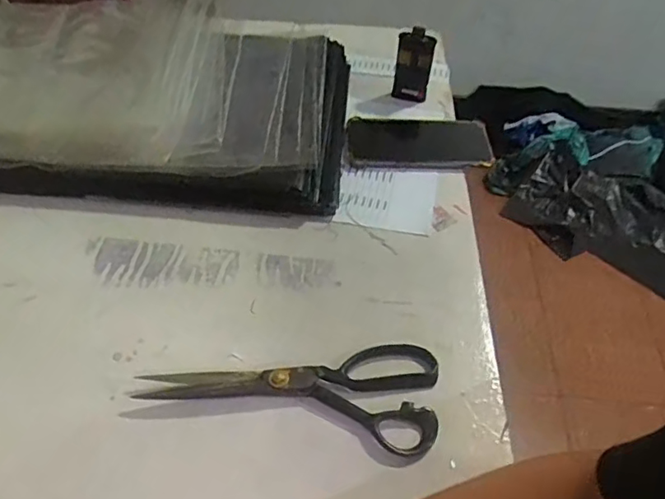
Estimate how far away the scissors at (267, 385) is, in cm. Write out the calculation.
Edges: (136, 377), (433, 441)
True span parallel to the image plane ≈ 25.3 cm
Apparent span = √((433 − 136)² + (441 − 377)²) = 304 px
Focal length ≈ 580 px
Distance from the camera = focal length × true span / apparent span = 580 × 25.3 / 304 = 48.3 cm
